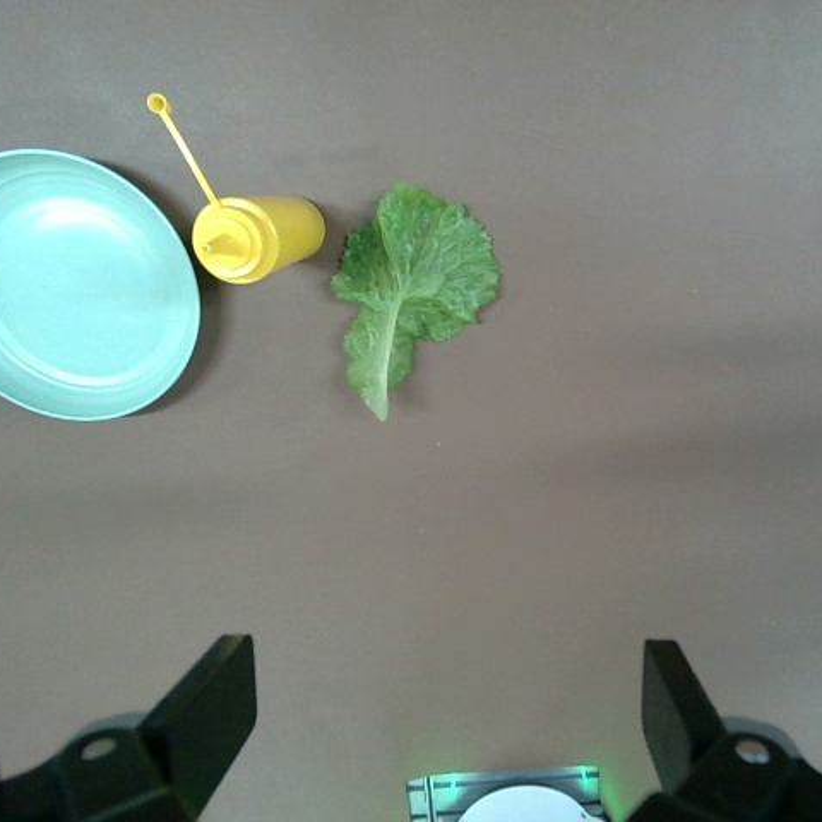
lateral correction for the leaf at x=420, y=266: left
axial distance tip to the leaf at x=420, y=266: 35.2 centimeters
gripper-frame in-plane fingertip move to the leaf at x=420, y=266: left by 4.5 centimeters and up by 13.1 centimeters
